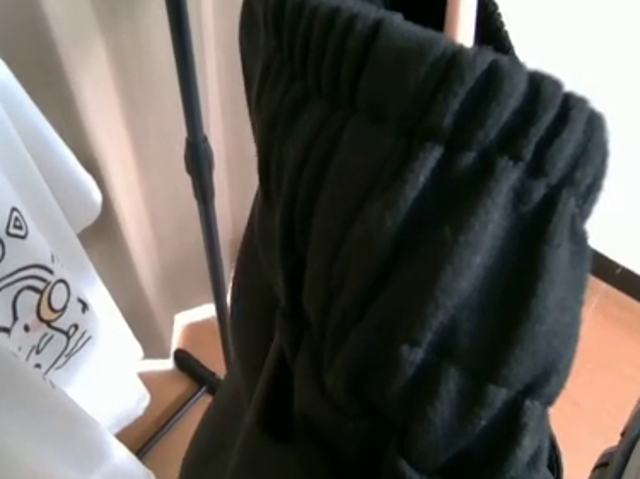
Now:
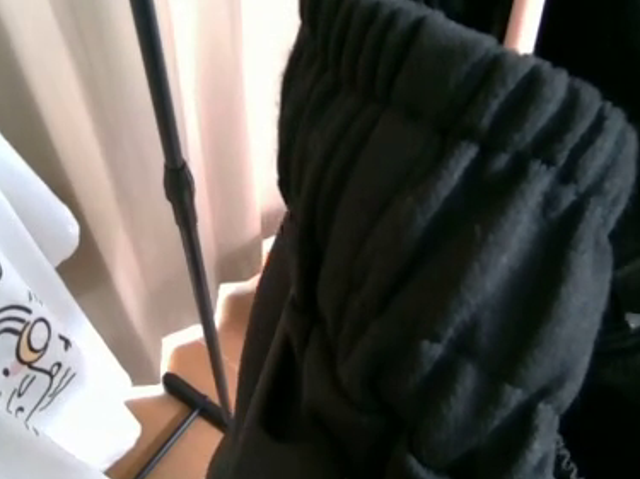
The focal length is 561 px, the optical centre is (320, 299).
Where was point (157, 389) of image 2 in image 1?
[168, 363]
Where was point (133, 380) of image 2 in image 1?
[145, 352]
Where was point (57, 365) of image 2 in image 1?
[74, 327]
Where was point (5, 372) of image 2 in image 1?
[26, 328]
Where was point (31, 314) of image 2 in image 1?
[52, 275]
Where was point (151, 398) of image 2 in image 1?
[161, 371]
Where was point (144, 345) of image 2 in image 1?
[156, 318]
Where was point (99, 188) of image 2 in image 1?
[122, 160]
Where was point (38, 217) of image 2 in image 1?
[63, 183]
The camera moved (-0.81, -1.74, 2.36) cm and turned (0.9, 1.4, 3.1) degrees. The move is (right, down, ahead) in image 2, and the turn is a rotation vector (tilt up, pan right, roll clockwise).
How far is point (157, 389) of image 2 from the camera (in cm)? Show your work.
Same point in image 1: (168, 363)
Lens distortion: small
With the camera's turn undone = (168, 363) rotated by (-0.9, -1.4, -3.1) degrees = (157, 381)
Parallax in y = 381 - 389 = -8 px, too small to triangulate
Estimated depth: about 134.1 cm
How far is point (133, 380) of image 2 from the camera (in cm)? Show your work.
Same point in image 1: (145, 352)
Lens distortion: small
With the camera's turn undone = (145, 352) rotated by (-0.9, -1.4, -3.1) degrees = (133, 371)
Parallax in y = 371 - 380 = -9 px, too small to triangulate
Estimated depth: about 123.0 cm
